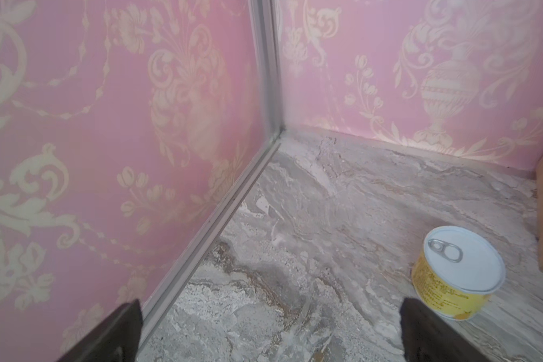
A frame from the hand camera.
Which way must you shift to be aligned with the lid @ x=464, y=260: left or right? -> right
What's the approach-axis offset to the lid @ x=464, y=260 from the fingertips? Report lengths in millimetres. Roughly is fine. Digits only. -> 150
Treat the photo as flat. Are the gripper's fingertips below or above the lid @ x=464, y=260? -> below
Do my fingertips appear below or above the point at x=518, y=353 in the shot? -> above
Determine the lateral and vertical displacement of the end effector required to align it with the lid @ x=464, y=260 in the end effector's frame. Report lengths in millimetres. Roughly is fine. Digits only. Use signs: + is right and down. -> [208, 132]
